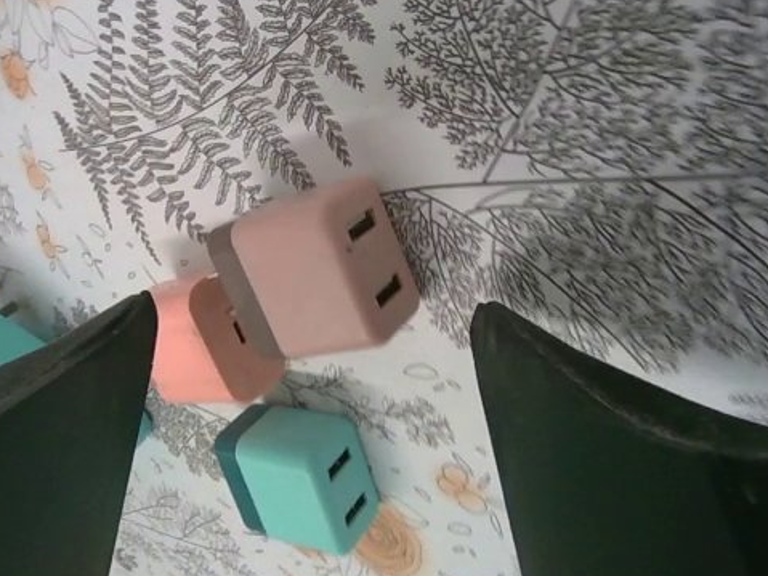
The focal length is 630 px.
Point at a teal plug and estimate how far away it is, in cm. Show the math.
Pixel: (294, 462)
Opposite edges: (219, 465), (376, 490)
Size in the image = sqrt((376 - 219)^2 + (490 - 465)^2) = 159 px
Actual size ≈ 5.3 cm
Depth = focal length * actual size / size in the image = 630 * 5.3 / 159 = 21.0 cm
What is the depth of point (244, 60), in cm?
17.4
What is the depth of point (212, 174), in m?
0.20
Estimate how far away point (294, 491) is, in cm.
19.6
